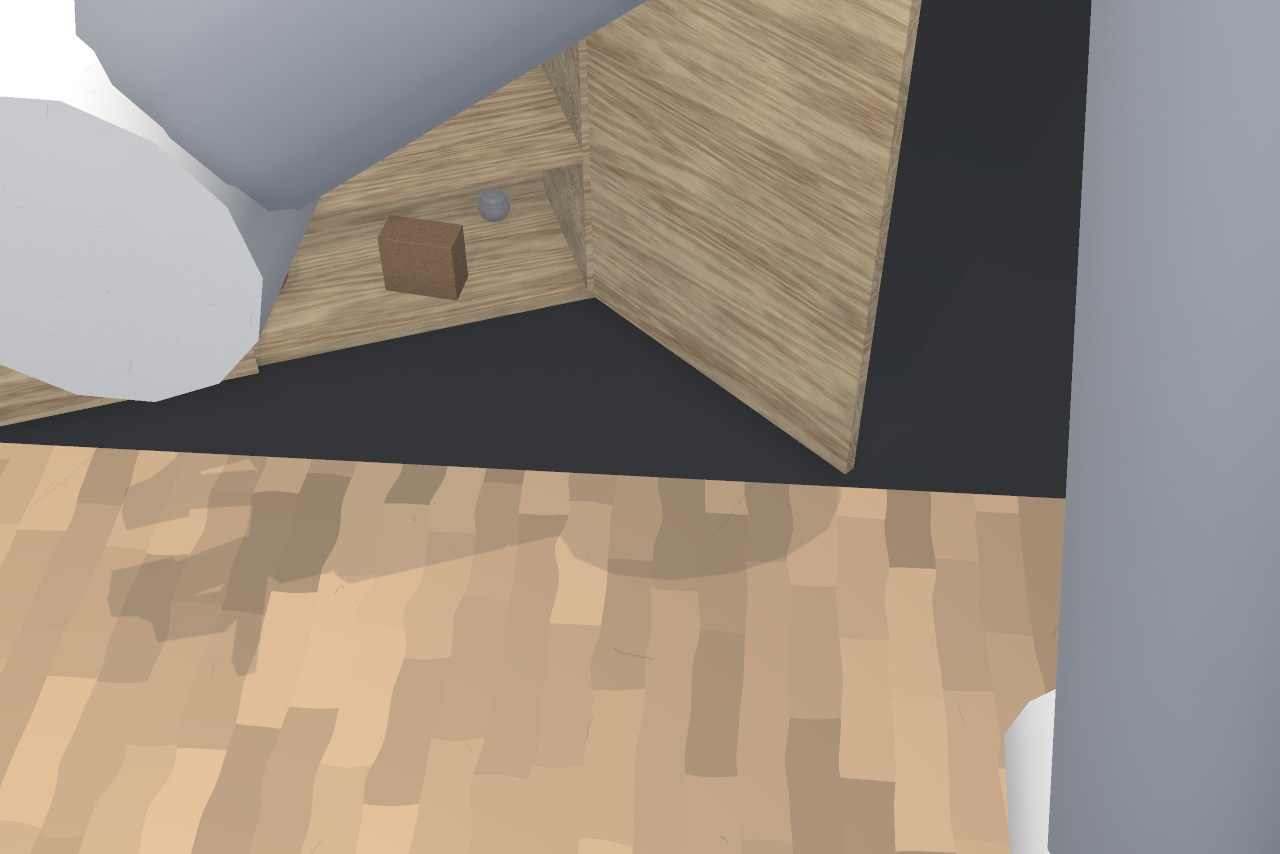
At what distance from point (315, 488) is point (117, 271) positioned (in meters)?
0.426

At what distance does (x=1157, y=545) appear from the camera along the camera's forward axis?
12.00 inches

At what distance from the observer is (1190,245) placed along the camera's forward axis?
0.826 ft

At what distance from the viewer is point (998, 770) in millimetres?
651

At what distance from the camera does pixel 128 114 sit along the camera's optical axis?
318 millimetres

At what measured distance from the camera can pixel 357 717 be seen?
0.670 m

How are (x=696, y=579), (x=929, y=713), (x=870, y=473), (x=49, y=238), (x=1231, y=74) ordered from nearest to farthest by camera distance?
(x=1231, y=74) < (x=49, y=238) < (x=929, y=713) < (x=696, y=579) < (x=870, y=473)

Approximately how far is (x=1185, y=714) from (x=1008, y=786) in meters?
0.148

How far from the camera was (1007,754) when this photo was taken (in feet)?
1.592

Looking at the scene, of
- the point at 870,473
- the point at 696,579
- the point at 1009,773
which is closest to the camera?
the point at 1009,773

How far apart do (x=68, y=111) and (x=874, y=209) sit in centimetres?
116.7

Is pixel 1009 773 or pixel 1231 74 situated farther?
pixel 1009 773

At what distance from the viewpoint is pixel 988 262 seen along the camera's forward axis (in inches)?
76.05

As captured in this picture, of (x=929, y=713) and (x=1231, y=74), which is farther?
(x=929, y=713)

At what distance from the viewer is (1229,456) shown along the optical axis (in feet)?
0.917

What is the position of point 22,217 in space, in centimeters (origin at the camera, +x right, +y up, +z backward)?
(-13.6, 4.6, -33.6)

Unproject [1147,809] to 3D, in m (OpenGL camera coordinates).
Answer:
(0.123, -0.093, -0.371)

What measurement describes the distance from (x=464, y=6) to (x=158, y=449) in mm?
1531

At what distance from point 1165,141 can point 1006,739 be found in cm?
28.7

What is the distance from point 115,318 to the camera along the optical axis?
355mm

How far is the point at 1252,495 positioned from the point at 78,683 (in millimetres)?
550

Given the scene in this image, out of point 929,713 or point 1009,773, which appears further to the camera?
point 929,713

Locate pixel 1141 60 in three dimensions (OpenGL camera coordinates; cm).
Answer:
(7.8, 5.7, -23.9)
